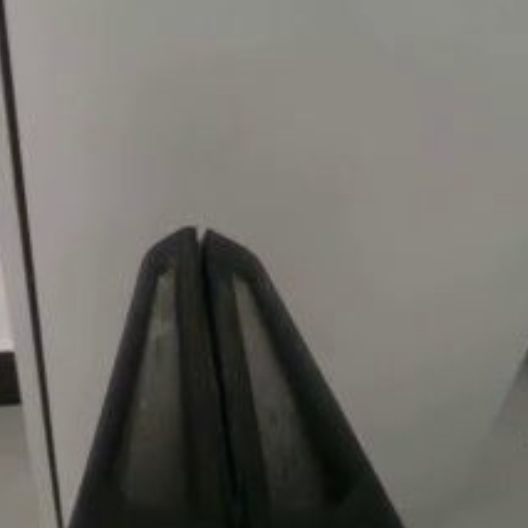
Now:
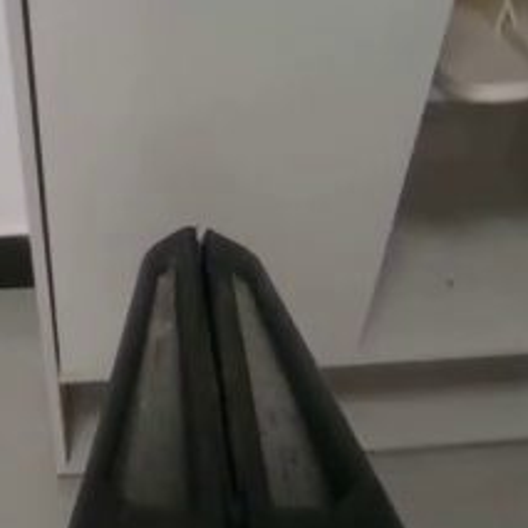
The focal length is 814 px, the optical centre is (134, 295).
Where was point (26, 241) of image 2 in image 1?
[24, 358]
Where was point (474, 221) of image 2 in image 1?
out of view
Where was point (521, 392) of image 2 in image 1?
out of view
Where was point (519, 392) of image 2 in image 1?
out of view
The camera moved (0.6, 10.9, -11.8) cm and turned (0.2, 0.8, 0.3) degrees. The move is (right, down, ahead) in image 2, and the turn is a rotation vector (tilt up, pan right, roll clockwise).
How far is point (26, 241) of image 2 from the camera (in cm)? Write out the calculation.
Match in image 1: (24, 358)
Lens distortion: small
With the camera's turn undone = (24, 358) rotated by (-0.2, -0.8, -0.3) degrees = (13, 362)
Disparity in y = 362 - 241 = 121 px
Pixels from centre = 362 - 295 = 67 px
Depth = (focal length × move down - pixels from centre × move ahead) / disparity = (814 × 10.9 - 67 × (-11.8)) / 121 = (8872.6 - (-790.6)) / 121 = 9663.2 / 121 = 79.9 cm
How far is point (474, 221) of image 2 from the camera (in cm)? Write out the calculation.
Match in image 1: out of view, so can't triangulate
Depth ≈ 72.5 cm
